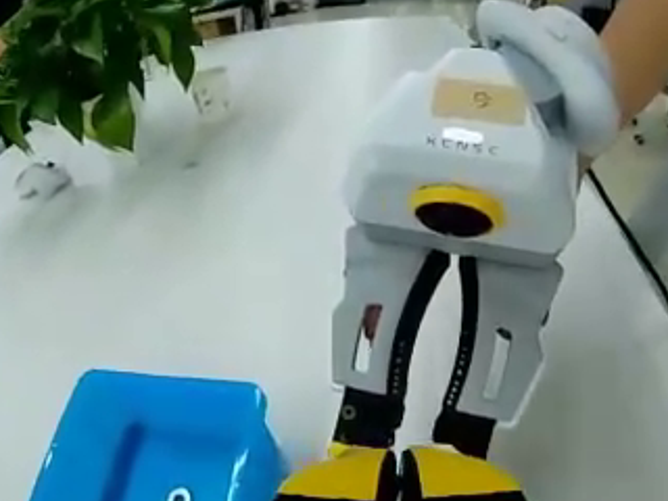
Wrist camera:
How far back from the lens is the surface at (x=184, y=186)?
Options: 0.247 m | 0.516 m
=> 0.516 m
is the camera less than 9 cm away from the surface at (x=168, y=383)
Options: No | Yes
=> No
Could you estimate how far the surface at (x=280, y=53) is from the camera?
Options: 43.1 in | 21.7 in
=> 43.1 in
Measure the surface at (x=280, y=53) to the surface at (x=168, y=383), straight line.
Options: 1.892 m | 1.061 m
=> 1.061 m
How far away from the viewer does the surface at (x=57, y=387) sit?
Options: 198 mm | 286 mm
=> 286 mm
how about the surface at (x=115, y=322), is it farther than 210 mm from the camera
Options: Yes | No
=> Yes
